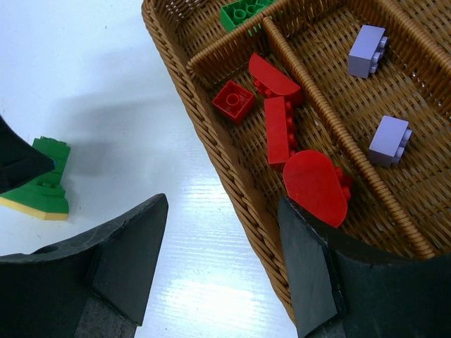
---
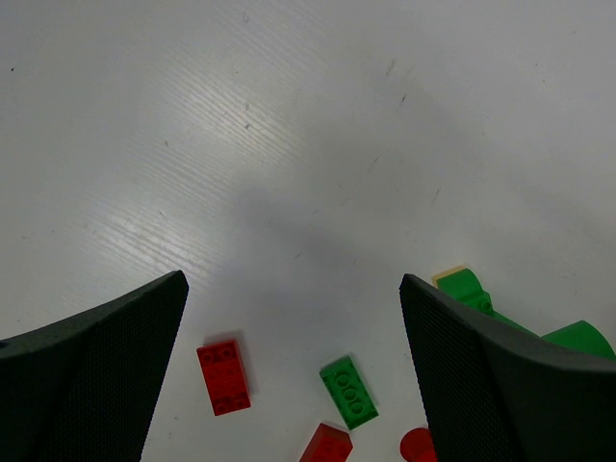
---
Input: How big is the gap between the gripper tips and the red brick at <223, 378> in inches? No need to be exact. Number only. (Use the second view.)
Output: 8
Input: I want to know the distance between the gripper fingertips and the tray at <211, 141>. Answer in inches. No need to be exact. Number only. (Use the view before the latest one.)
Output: 4
